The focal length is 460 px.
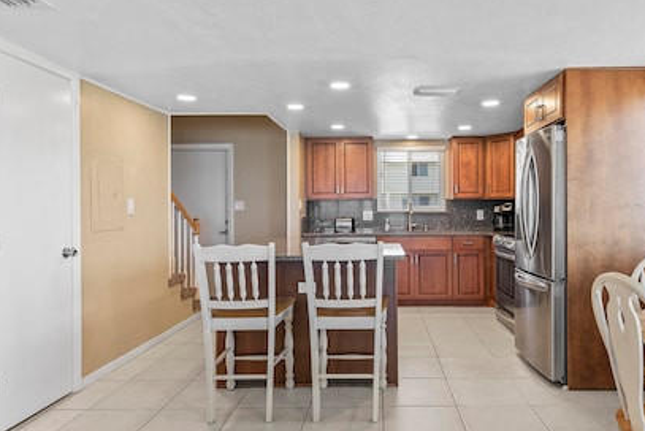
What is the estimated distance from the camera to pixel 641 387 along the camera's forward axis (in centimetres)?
144

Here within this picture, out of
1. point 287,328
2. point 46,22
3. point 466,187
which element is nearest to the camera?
point 46,22

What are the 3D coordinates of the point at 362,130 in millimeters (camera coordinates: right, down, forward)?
(511, -1039, 5635)

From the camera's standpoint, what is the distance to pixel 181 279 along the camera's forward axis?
492 cm

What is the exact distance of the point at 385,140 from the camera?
620 cm

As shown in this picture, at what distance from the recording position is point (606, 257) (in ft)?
9.80

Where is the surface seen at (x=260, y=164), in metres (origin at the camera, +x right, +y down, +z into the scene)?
(-0.78, -0.68, 6.22)

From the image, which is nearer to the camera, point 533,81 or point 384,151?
point 533,81

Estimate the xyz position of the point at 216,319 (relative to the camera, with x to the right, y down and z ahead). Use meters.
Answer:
(-0.63, 0.63, 2.89)

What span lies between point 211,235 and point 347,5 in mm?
4588

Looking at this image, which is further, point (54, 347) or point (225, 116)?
point (225, 116)

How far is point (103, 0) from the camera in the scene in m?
2.28

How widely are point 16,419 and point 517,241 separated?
3644 millimetres

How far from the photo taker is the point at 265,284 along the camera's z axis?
11.3 ft

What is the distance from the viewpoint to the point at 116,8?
93.2 inches

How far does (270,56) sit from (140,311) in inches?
99.6

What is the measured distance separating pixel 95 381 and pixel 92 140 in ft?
5.85

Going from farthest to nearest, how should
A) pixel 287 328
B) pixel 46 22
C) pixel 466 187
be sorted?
pixel 466 187, pixel 287 328, pixel 46 22

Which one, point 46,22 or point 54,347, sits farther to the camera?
point 54,347

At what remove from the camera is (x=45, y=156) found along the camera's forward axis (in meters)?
3.17

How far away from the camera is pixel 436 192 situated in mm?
6241

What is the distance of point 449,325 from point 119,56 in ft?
12.6

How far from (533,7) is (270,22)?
1336 millimetres
